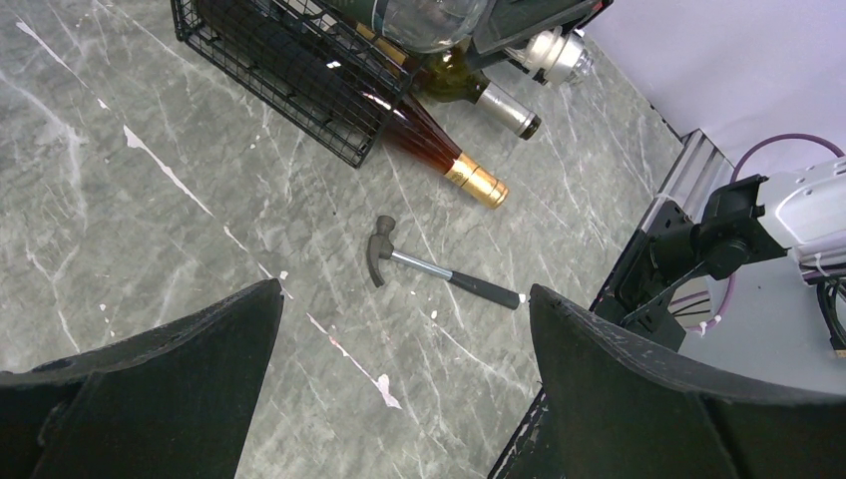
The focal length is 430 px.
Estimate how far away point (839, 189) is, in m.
0.378
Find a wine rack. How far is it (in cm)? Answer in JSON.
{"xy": [309, 22], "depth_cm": 34.9}
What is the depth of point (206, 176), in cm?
36.4
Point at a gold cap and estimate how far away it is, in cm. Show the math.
Position in the image: (468, 175)
Opposite edges: (454, 164), (503, 200)
Size in pixels = sqrt((503 - 454)^2 + (200 - 164)^2) = 61 px
Real size: about 6.0 cm
Depth = focal length * real size / size in pixels = 430 * 6.0 / 61 = 42.3 cm
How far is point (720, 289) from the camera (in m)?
0.598
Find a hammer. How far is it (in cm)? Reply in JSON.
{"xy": [495, 293], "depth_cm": 43.5}
